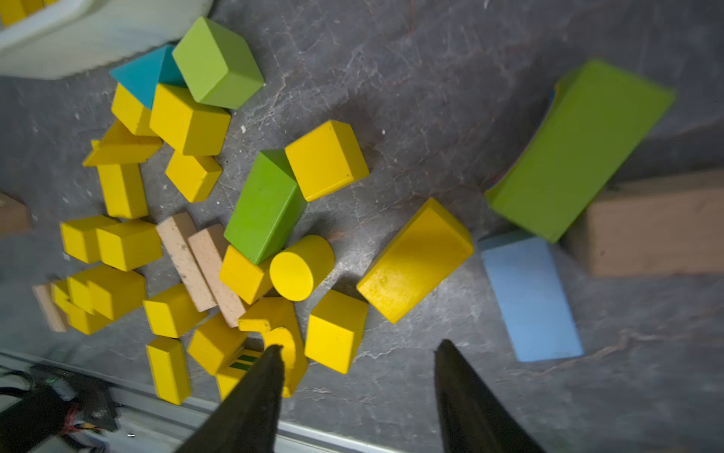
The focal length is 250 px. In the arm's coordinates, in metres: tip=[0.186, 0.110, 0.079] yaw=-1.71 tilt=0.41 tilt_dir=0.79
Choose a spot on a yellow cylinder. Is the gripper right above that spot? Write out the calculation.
Yellow cylinder: at (302, 265)
Where the gripper would land: (385, 302)
Offset right in the picture ≈ -0.048 m
Offset up in the picture ≈ 0.014 m
Picture right, in the arm's axes = (cos(yaw), sin(yaw)) = (cos(-1.71), sin(-1.71)) = (-0.139, -0.990)
Picture up, in the arm's axes = (-sin(yaw), cos(yaw)) = (0.990, -0.139)
Move = offset right × picture right + offset up × picture up = -0.048 × (-0.139, -0.990) + 0.014 × (0.990, -0.139) = (0.021, 0.046) m
New position = tip + move = (0.186, 0.110) + (0.021, 0.046) = (0.207, 0.156) m
Length of the move = √(0.021² + 0.046²) = 0.051 m
Lined up (within 0.02 m)? 0.051 ≥ 0.02, so no
